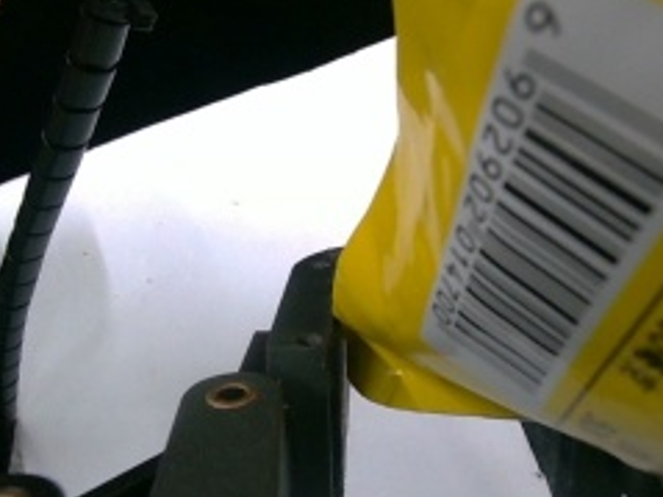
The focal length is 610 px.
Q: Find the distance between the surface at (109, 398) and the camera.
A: I'd estimate 24.8cm.
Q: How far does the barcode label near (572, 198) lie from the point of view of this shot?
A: 4.6cm or so.
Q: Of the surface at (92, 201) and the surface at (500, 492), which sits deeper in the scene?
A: My answer is the surface at (92, 201).
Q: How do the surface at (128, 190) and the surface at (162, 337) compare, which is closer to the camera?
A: the surface at (162, 337)
